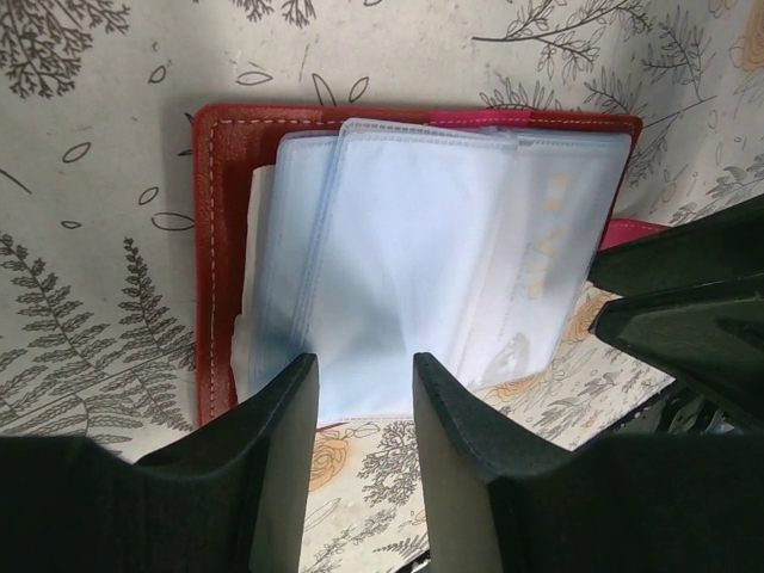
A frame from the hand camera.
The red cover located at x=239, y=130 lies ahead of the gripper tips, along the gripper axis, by 14 millimetres.
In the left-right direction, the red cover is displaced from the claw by 26 millimetres to the left.
